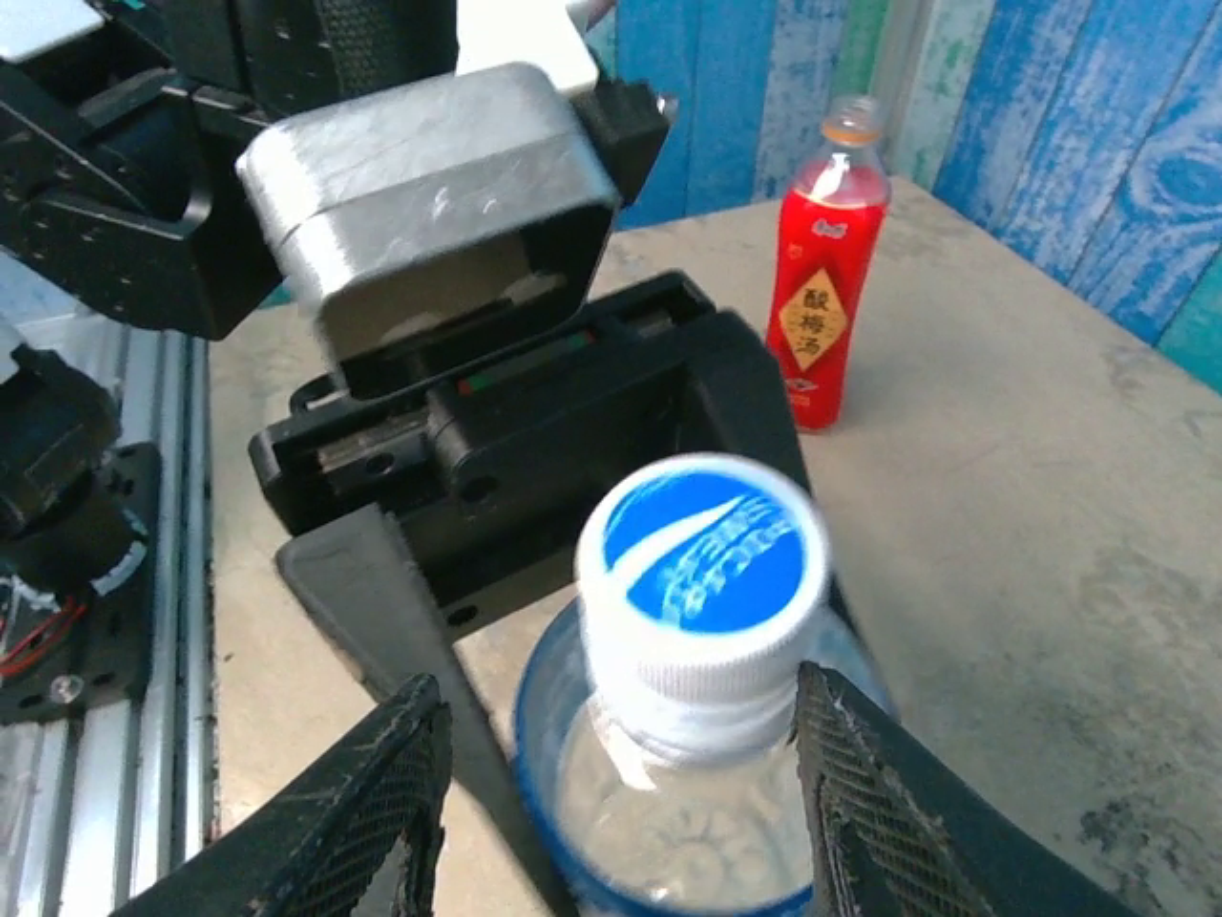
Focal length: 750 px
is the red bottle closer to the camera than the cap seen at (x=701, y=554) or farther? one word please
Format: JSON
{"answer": "farther"}
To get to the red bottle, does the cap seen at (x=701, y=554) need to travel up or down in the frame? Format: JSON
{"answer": "up"}
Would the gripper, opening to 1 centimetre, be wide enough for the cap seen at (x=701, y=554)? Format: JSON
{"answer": false}
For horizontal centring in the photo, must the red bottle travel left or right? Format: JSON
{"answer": "left"}
